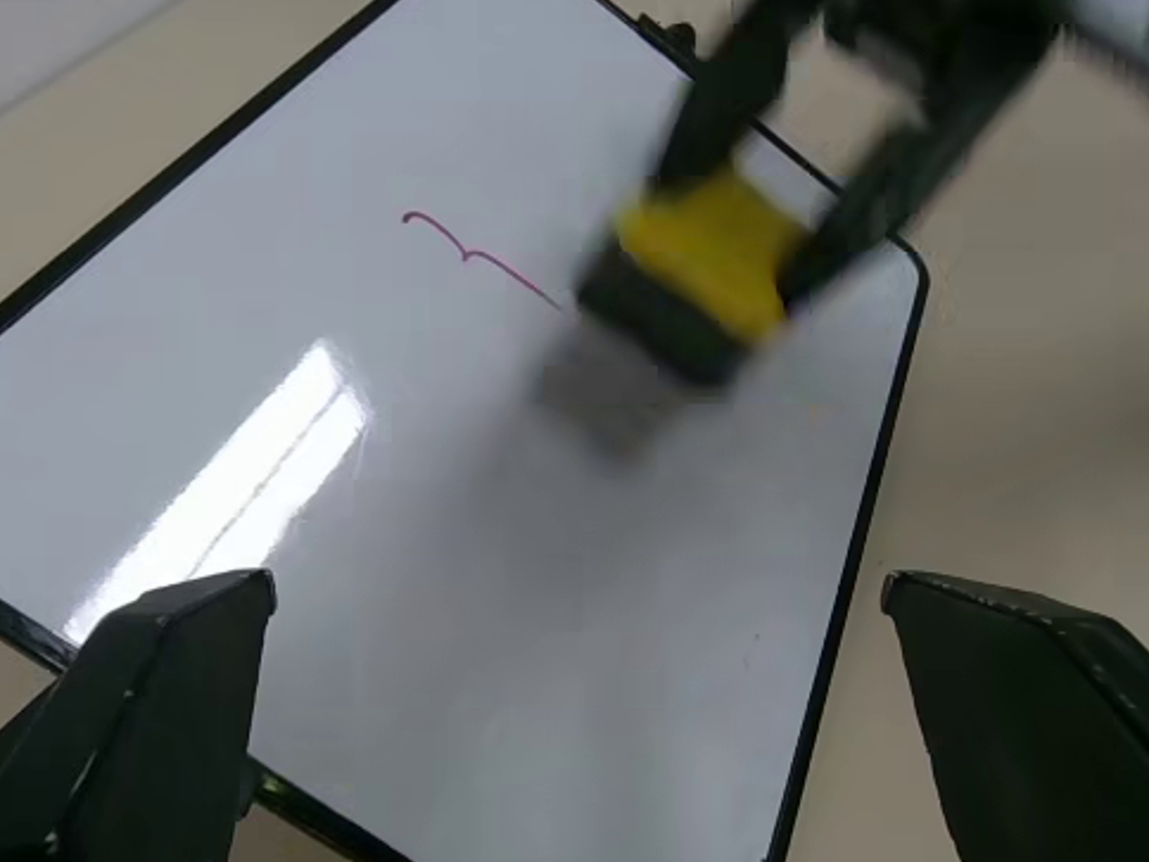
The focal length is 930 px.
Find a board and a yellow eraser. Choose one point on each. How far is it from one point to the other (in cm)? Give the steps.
Board: pixel (319, 364), depth ≈ 21.1 cm
Yellow eraser: pixel (713, 243), depth ≈ 17.9 cm
Gap in the image plane ≈ 8.5 cm
Depth gap = 21.1 - 17.9 = 3.2 cm
Distance = sqrt(gap in the image plane^2 + depth gap^2) = sqrt(8.5^2 + 3.2^2) = 9.1 cm
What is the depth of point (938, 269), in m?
0.352
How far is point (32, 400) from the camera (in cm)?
17.9
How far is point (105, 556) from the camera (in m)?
0.174
